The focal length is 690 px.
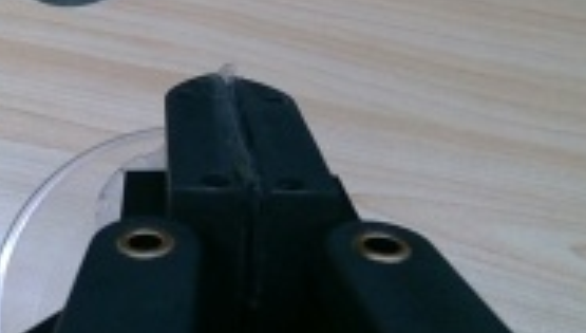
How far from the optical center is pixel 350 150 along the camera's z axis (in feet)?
0.855

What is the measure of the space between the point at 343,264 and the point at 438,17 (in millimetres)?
251

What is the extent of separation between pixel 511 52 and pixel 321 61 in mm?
81

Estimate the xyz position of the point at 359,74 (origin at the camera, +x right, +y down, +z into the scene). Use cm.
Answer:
(2.5, -3.7, 28.3)

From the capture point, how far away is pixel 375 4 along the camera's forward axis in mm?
307

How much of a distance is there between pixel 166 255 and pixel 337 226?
2.2 cm

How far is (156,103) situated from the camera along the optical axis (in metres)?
0.258

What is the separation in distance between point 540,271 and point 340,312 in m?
0.191

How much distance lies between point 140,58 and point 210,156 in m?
0.189

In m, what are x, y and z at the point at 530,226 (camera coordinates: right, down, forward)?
(0.079, 0.020, 0.256)

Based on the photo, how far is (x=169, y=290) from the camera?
6.6 cm

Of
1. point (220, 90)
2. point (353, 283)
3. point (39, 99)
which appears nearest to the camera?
point (353, 283)

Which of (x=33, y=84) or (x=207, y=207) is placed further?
(x=33, y=84)

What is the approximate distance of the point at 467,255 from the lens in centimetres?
24.6

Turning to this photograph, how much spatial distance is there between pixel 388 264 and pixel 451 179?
0.631ft

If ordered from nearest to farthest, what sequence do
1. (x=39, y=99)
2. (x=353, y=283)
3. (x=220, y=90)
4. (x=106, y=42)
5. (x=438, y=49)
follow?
1. (x=353, y=283)
2. (x=220, y=90)
3. (x=39, y=99)
4. (x=106, y=42)
5. (x=438, y=49)

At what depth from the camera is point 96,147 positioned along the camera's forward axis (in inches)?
8.73

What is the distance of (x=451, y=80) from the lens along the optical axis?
28.8cm

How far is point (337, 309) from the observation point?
0.243ft

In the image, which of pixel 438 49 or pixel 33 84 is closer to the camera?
pixel 33 84

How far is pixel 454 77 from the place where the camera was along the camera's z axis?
0.950 feet

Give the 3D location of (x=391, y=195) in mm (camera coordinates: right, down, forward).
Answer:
(33, 10, 253)

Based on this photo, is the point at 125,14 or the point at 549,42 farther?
the point at 549,42
